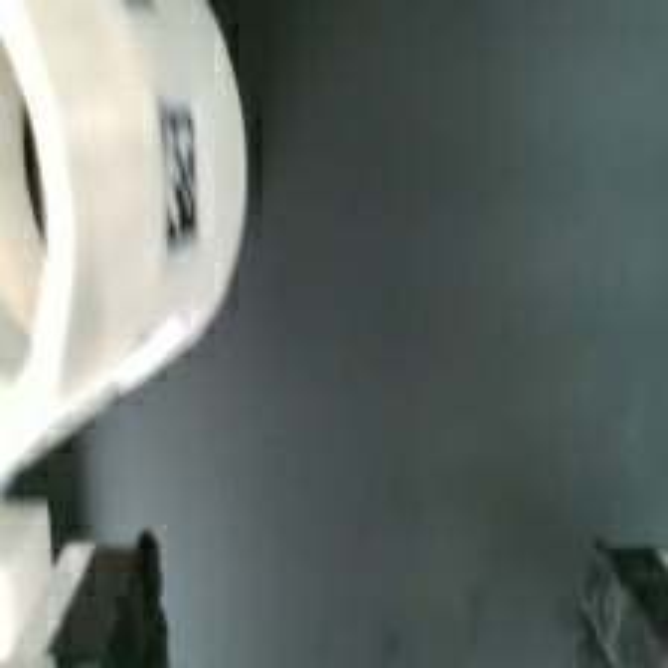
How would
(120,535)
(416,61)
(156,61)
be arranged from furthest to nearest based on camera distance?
(120,535)
(416,61)
(156,61)

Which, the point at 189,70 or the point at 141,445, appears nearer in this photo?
the point at 189,70

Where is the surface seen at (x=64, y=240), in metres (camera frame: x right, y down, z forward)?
(-0.051, -0.009, 0.088)

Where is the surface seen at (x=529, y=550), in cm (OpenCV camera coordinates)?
(8.4, 5.5, 20.8)

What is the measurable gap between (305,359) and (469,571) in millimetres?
90

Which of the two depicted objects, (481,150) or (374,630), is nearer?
(481,150)

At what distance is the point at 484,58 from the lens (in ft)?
0.592

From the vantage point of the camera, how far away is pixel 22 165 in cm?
17.9

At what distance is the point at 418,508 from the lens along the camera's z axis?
205 mm

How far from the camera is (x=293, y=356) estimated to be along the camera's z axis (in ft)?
0.640

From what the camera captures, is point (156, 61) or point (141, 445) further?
point (141, 445)

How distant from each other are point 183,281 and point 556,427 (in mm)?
154

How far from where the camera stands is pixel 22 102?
0.580ft

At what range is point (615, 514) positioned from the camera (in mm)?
206

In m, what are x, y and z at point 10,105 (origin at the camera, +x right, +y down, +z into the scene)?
(-0.120, -0.046, 0.172)

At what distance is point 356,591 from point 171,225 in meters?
0.127

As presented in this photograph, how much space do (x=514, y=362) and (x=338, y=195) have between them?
83 mm

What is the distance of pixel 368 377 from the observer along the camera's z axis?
0.197m

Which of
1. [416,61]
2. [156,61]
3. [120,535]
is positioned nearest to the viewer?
[156,61]

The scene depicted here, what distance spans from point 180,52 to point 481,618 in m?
0.178

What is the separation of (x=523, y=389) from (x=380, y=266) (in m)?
0.067

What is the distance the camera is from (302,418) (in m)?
0.199

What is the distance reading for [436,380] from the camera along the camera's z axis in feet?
0.647
